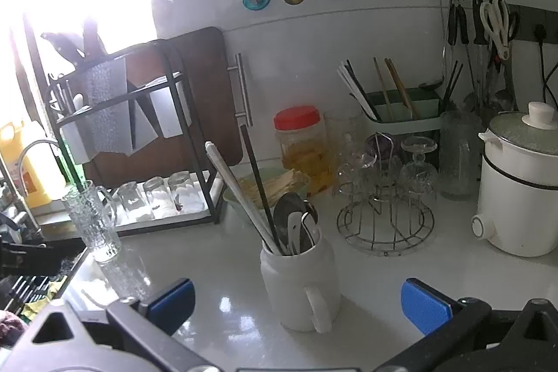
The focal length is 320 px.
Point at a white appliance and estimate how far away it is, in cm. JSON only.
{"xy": [533, 162], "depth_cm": 32.1}
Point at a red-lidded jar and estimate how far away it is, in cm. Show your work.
Location: (299, 127)
Edges: (281, 155), (326, 145)
Span in the image = √((326 - 281)² + (155 - 145)²) = 46 px
True span ≈ 9.1 cm
Distance from the camera = focal length · true span / span in the image = 320 · 9.1 / 46 = 63.3 cm
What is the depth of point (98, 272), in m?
0.54
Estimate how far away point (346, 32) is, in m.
0.57
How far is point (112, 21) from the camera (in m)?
0.54
